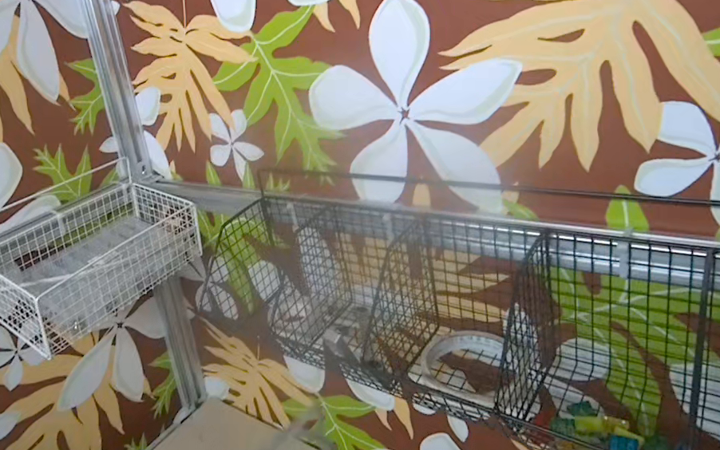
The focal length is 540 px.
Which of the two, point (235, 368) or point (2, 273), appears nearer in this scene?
point (2, 273)

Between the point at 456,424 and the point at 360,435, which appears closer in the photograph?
the point at 456,424

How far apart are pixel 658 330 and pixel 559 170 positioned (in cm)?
15.5

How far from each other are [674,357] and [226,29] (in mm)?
552

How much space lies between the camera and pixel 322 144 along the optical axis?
638 mm

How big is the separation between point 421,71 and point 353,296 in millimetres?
289

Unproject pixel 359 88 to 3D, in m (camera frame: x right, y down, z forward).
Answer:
(-0.005, -0.138, 0.582)

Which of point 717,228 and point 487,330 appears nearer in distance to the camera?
point 717,228

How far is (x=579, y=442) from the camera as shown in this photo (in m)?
0.47

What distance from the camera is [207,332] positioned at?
930 millimetres

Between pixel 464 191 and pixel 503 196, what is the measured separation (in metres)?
0.04

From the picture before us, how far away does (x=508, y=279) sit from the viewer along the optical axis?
1.956 feet

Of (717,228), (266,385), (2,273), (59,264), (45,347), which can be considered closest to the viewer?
(717,228)

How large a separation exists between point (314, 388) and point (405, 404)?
152 millimetres

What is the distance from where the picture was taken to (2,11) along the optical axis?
61.8cm

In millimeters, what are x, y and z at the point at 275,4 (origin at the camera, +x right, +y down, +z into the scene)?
(-97, -233, 587)

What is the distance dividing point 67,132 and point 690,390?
2.549 feet

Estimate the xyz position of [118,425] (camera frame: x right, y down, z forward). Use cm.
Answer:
(-41.4, 32.0, 87.3)

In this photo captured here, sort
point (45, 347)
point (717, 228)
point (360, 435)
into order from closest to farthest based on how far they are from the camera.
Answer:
point (717, 228)
point (45, 347)
point (360, 435)

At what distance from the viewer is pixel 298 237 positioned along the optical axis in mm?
716

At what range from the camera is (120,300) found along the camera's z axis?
0.66m

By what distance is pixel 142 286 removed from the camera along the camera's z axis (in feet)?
2.26

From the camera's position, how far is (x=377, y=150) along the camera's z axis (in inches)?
23.83
